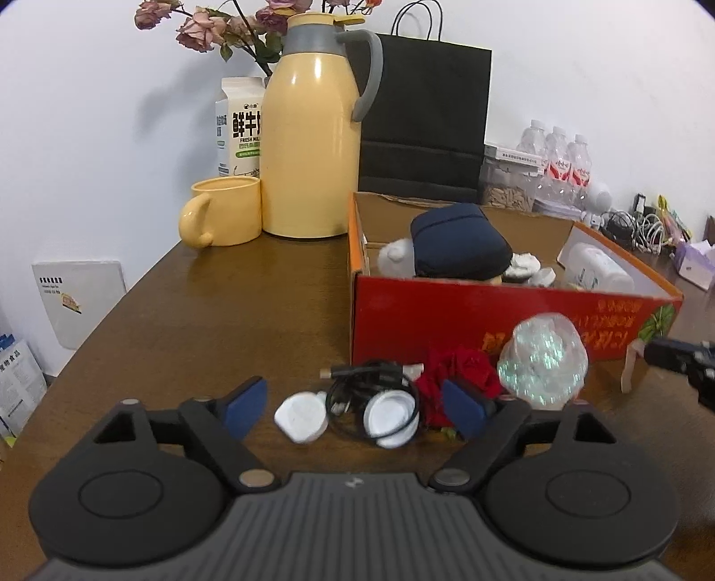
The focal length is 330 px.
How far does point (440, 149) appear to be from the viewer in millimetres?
520

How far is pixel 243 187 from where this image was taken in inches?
15.20

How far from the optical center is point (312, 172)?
0.40 m

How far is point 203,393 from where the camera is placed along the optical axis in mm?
193

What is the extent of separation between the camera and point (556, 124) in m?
0.58

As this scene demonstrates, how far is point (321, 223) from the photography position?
1.398 feet

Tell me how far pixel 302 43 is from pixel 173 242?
554 millimetres

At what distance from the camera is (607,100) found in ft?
1.76

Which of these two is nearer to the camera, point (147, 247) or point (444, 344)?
point (444, 344)

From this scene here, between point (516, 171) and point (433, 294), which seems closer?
point (433, 294)

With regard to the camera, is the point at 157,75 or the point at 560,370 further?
the point at 157,75

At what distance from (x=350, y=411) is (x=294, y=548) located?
0.495ft

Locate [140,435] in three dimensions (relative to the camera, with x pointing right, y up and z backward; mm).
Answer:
(-56, -36, -69)

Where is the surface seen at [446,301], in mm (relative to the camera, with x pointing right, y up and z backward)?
(54, -2, -195)

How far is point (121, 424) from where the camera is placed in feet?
0.24

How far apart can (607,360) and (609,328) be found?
1.67 inches

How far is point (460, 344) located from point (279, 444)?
5.15 inches

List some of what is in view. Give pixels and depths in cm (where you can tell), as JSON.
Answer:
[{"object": "red box", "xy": [447, 313], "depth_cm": 20.0}, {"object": "crumpled clear bag", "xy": [542, 359]}, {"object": "white charger", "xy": [300, 416], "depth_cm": 17.2}, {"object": "white lid", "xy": [389, 416], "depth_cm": 16.8}, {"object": "wooden table", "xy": [215, 322], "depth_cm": 26.4}, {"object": "black cable", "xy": [358, 389]}]
